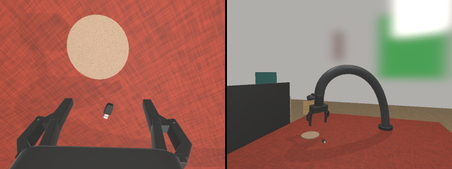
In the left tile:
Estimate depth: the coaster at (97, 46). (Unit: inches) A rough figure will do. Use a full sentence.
Relative to the camera, the coaster at (97, 46) sits at a depth of 7 in.
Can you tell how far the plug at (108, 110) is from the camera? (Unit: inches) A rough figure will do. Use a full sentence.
The image puts the plug at (108, 110) at a depth of 9 in.
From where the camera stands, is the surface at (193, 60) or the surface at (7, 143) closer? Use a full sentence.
Of the surface at (7, 143) and the surface at (193, 60), the one nearer the lens is the surface at (193, 60).
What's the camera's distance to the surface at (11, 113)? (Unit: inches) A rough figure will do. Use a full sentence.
The estimated depth of the surface at (11, 113) from the camera is 10 in.
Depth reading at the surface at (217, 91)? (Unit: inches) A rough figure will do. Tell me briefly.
The depth of the surface at (217, 91) is 8 in.
